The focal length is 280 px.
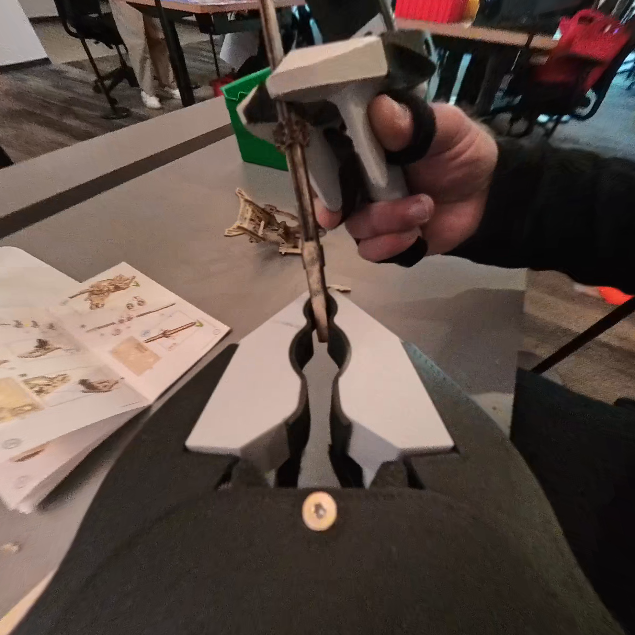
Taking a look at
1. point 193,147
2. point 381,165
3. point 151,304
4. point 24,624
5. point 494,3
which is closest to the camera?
point 24,624

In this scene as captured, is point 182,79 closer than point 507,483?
No

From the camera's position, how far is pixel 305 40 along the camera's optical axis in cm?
292.4

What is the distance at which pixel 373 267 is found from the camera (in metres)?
0.33

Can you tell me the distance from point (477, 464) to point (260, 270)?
294 millimetres

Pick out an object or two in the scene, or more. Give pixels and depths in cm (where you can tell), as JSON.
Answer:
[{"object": "small gear", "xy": [291, 134], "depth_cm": 10.2}, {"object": "open instruction booklet", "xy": [91, 346], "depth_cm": 24.6}, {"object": "grey table", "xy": [152, 211], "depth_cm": 38.8}, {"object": "green bin", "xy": [245, 135]}, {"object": "thin dark wooden rod", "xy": [305, 203], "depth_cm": 10.7}, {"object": "part-built wooden model", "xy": [263, 221], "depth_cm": 31.5}]

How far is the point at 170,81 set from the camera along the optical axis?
2.66 metres

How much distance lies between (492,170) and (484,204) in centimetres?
2.2

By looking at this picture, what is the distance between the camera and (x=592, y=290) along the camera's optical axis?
1.33 meters

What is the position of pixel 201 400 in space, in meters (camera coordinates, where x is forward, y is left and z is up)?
(0.075, 0.032, -0.023)

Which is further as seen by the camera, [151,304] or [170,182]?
[170,182]

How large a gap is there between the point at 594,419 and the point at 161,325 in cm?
39.4

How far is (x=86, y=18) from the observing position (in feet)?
7.33

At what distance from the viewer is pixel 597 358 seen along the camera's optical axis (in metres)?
1.08

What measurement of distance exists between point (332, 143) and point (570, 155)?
7.46 inches

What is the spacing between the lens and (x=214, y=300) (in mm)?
291

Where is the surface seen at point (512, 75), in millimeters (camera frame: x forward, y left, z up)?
(1802, -1273, 1574)

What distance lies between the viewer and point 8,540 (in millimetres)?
168
